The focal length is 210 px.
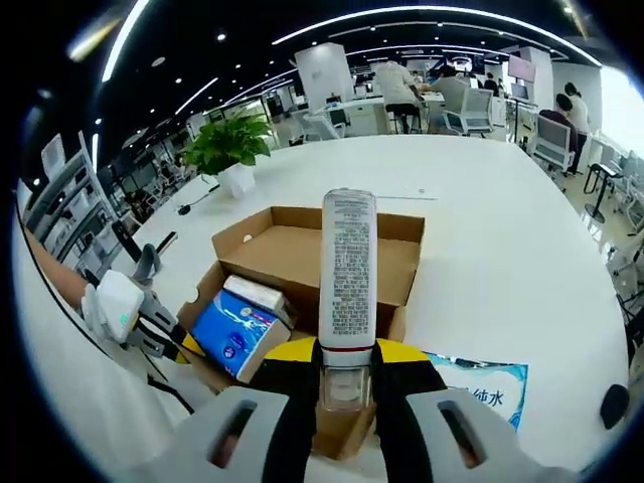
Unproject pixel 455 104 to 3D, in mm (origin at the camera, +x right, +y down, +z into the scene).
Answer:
(1406, -1725, 1855)

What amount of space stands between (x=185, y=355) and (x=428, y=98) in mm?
3365

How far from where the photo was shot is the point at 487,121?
5.629 ft

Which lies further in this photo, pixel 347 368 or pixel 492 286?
pixel 492 286

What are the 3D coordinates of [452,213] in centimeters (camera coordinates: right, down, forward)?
(24.1, -7.0, 40.5)

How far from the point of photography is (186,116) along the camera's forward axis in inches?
169.57

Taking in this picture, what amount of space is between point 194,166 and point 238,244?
54.6 centimetres

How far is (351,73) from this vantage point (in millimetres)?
4373

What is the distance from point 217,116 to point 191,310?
23.414ft

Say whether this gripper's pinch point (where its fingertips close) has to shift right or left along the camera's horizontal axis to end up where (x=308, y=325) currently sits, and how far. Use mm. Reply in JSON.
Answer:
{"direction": "left", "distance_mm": 56}

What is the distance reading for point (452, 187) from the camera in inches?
18.80

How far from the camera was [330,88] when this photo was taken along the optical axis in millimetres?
4329

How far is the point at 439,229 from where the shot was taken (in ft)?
1.243

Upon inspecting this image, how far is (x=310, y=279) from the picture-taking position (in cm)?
24.5

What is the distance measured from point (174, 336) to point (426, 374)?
306 millimetres

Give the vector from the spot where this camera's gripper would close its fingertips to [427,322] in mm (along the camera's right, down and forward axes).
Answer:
(107, 47, 129)

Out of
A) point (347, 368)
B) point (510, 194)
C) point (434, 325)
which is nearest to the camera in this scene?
point (347, 368)

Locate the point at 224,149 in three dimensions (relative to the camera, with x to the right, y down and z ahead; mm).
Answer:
(-395, -336, 602)

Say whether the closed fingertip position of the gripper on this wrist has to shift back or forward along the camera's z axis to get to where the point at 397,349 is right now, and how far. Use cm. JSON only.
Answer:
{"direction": "back", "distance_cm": 3.8}

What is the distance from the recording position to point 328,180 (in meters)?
0.650

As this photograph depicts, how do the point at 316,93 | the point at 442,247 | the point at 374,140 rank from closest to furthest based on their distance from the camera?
the point at 442,247 < the point at 374,140 < the point at 316,93

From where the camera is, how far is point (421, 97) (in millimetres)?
2148

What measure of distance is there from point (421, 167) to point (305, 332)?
57.0cm

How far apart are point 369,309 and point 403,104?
2.707 metres

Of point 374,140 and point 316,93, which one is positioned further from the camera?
point 316,93

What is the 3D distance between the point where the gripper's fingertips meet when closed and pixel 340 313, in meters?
0.039

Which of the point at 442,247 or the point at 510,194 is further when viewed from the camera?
the point at 510,194
